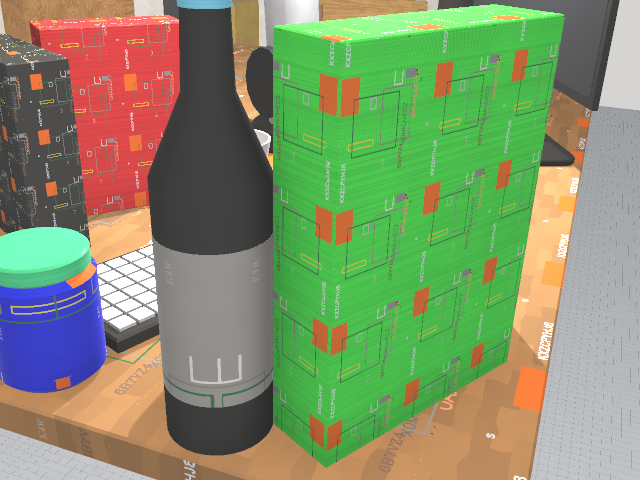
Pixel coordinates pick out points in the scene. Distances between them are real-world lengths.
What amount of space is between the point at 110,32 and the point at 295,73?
45.1 centimetres

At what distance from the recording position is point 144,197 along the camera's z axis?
856 mm

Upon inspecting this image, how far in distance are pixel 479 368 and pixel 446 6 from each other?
307mm

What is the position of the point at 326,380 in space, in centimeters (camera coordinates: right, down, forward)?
(0.4, 8.7, 44.2)

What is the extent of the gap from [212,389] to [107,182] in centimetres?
44.2

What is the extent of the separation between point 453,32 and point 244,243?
6.68 inches

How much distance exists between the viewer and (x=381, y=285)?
0.440m

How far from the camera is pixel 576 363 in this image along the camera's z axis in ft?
6.657

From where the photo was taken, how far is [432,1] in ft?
15.188

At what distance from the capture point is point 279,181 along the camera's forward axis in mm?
425

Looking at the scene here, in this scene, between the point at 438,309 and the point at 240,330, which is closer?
the point at 240,330

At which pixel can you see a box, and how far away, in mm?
(117, 98), 794 mm

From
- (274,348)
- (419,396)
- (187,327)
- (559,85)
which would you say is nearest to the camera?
(187,327)

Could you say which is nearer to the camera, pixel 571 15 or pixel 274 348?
pixel 274 348

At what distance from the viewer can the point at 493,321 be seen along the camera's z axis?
0.548 meters

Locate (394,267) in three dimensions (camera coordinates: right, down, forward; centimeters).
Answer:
(4.6, 1.7, 44.3)

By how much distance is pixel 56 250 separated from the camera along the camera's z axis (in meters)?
0.515

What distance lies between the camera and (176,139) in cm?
40.2
